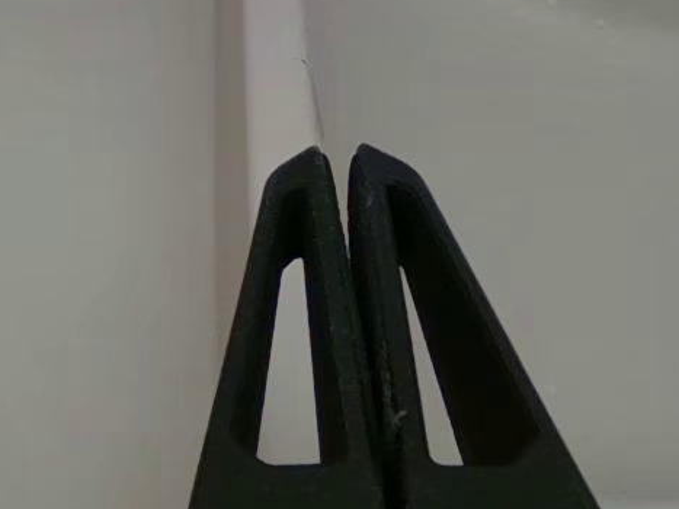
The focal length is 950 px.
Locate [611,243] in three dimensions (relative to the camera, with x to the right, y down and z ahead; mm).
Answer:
(100, -4, 361)

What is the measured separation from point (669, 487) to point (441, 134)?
0.503ft

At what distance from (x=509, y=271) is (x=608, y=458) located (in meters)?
0.07

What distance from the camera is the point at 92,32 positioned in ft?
1.03

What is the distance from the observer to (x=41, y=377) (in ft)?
0.74

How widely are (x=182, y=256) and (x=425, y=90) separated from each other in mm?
163

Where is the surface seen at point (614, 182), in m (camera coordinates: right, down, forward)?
(0.108, -0.029, 0.384)

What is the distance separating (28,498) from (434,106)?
0.23 metres

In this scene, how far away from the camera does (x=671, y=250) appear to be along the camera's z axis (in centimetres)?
36.4

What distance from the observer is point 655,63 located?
0.44 metres

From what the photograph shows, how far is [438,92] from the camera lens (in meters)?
0.39

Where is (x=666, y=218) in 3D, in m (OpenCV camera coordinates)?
(0.126, -0.014, 0.376)

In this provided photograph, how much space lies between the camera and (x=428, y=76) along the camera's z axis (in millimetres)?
390

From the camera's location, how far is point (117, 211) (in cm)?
26.4

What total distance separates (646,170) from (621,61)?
69mm

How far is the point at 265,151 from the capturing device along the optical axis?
0.601 feet

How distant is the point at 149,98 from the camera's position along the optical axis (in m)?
0.30

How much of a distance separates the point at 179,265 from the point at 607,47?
0.27 metres
